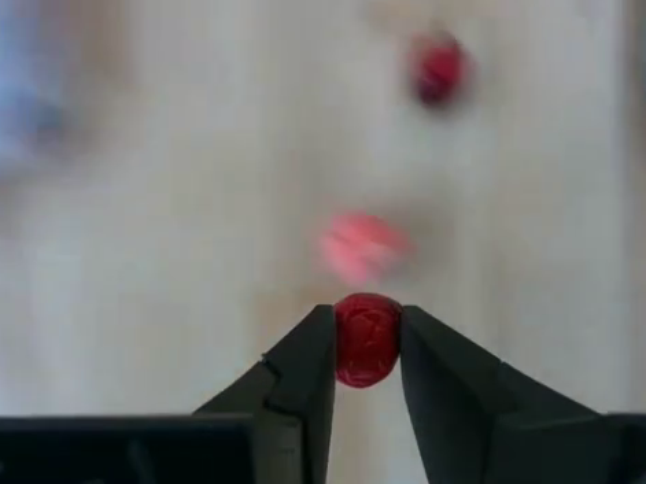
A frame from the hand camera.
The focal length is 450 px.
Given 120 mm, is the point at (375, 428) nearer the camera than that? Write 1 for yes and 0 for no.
0
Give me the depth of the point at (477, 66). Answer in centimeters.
Around 15.4 cm.
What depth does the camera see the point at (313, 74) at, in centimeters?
It's about 15.9 cm away.
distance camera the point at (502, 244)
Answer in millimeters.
Its depth is about 158 mm.
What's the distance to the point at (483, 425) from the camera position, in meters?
The camera is 0.061 m from the point at (483, 425).
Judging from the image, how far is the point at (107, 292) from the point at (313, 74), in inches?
I'd say 4.5 in.
